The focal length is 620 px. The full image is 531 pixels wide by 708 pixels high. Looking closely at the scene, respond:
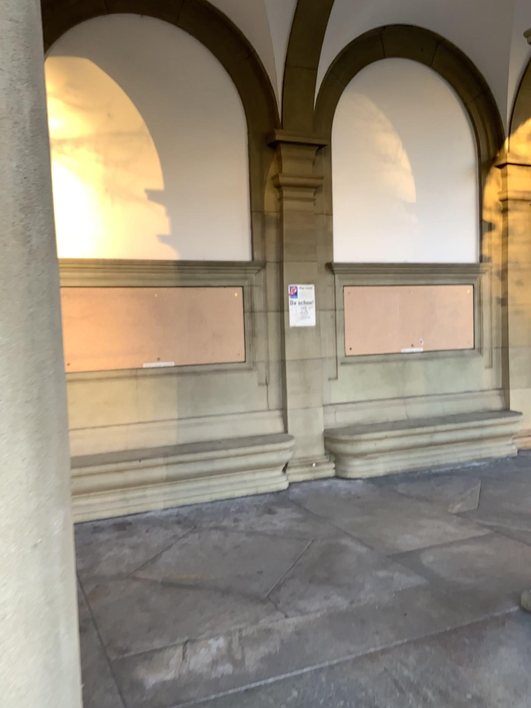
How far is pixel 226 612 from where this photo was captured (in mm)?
3488

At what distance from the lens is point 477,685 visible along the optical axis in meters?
2.76

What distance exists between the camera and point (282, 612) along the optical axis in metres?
3.48

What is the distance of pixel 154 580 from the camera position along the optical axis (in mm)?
3927

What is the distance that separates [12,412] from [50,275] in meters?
0.31

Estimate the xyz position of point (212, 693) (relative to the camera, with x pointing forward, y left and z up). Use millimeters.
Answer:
(2736, 232, -1497)

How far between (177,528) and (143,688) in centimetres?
220

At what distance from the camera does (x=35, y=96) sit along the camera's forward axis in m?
1.35

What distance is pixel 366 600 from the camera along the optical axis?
141 inches

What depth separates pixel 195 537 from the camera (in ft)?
15.6

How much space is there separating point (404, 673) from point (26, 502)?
2.23 m

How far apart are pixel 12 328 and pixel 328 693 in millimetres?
2231

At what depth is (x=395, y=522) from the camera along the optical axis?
4.96m

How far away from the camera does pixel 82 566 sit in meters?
4.15

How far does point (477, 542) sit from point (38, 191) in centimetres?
404

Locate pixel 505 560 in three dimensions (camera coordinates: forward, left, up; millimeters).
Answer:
(4079, -1576, -1354)

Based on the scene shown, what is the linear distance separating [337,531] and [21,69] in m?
4.15

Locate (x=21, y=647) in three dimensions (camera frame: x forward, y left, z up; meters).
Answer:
(1.31, 0.51, -0.62)
